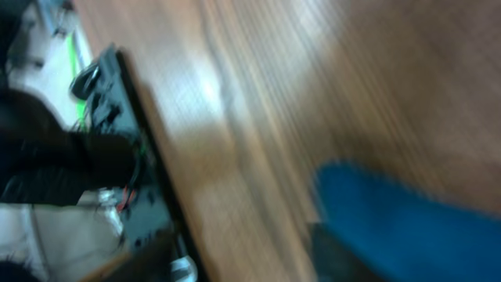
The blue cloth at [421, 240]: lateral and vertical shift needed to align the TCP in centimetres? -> 13.3 to the right, then 7.8 down
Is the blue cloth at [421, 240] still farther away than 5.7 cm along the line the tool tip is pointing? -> Yes
